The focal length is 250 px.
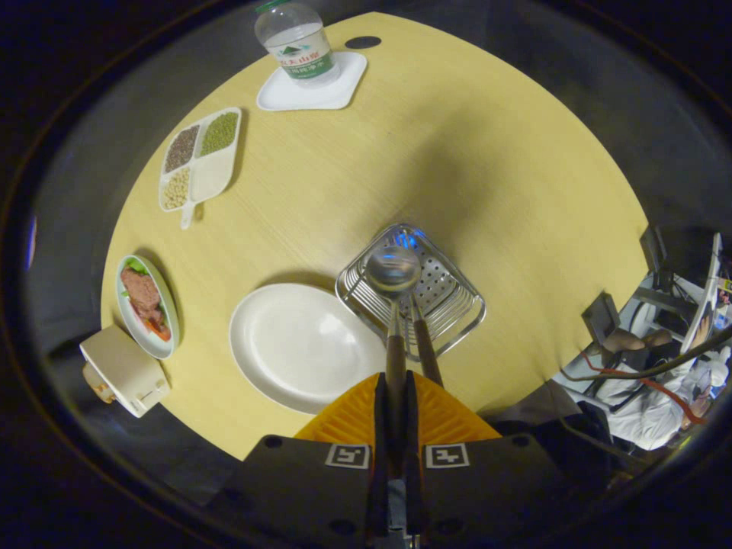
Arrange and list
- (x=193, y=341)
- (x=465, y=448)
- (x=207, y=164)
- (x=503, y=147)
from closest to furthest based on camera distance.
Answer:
(x=465, y=448) → (x=503, y=147) → (x=207, y=164) → (x=193, y=341)

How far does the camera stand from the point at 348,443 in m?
0.072

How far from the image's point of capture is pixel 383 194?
257 millimetres

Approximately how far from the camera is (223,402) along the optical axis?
0.340m

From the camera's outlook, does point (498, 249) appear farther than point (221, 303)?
No

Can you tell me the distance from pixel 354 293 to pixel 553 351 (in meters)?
0.285

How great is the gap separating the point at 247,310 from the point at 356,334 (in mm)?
136

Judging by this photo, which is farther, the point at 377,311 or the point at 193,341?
the point at 193,341

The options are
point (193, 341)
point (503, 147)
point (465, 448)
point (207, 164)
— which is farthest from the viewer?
point (193, 341)

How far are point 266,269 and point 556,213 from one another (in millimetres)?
362

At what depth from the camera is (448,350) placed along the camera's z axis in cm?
26.8

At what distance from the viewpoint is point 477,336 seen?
26.7cm

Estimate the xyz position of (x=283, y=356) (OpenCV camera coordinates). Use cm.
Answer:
(-10.9, 11.8, 29.3)

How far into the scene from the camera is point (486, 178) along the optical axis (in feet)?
0.787

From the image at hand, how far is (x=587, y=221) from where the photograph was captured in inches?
8.88

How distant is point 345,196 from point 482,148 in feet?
0.568

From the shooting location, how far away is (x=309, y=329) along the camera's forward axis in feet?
0.932

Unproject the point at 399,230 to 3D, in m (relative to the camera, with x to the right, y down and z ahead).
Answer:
(0.033, -0.052, 0.254)

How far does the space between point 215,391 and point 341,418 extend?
395 millimetres

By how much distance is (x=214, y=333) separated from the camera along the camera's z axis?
1.019 ft

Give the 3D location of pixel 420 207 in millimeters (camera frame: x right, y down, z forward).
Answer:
(57, -83, 255)

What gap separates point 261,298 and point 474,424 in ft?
0.851

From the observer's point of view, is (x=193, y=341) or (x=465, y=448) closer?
(x=465, y=448)
